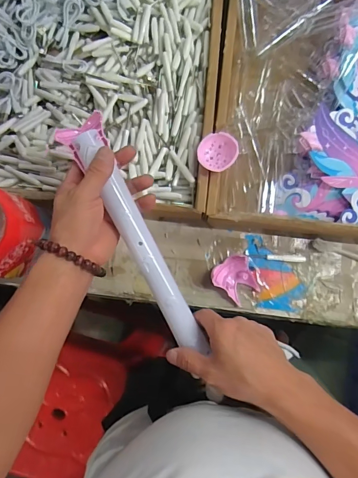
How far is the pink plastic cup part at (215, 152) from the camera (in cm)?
45.9
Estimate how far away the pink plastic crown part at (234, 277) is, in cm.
49.4
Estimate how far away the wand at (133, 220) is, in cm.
38.9
